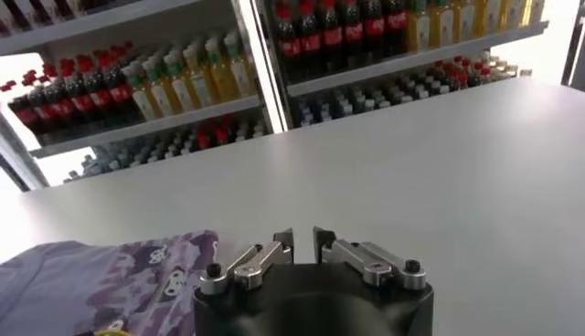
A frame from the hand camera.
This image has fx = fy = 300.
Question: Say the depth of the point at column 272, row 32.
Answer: Approx. 94 cm.

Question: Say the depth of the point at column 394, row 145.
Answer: Approx. 44 cm.

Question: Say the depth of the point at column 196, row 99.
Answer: Approx. 107 cm.

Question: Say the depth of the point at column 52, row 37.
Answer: Approx. 96 cm.

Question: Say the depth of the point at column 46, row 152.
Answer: Approx. 113 cm.

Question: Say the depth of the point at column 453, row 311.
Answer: Approx. 22 cm.

